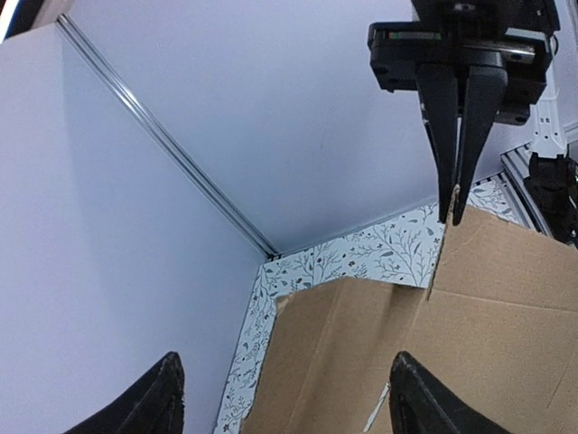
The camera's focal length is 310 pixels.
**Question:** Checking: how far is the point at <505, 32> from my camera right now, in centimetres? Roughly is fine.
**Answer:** 11

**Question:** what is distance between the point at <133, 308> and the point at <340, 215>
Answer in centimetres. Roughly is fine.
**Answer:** 58

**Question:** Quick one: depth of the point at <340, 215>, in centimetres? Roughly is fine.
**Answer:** 85

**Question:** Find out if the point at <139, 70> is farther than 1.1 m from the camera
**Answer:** Nope.

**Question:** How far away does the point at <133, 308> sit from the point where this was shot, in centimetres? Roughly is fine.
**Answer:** 55

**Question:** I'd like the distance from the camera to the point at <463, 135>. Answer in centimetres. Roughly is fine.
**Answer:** 13

